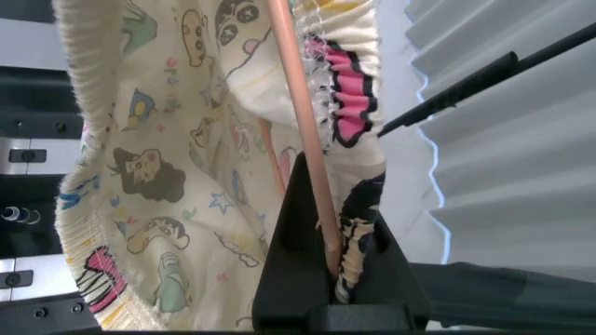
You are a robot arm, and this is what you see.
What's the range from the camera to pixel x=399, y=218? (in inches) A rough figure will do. Estimated at 50 in.
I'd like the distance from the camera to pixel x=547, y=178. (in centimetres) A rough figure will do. Around 99 cm.
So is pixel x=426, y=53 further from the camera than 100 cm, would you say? Yes
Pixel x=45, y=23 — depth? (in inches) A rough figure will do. Approximately 11 in.
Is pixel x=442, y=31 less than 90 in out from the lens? Yes
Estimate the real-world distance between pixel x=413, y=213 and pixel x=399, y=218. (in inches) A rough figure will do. I'd say 4 in.
